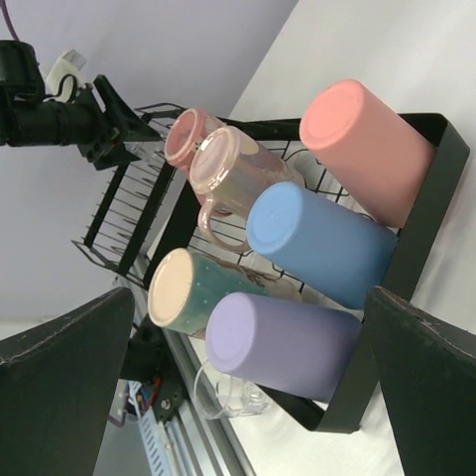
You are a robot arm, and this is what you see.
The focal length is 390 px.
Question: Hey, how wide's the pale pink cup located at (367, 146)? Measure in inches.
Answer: Approx. 2.6 inches.

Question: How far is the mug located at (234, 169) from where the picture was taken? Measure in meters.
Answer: Approx. 0.410 meters.

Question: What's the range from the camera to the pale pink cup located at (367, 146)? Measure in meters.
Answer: Approx. 0.286 meters.

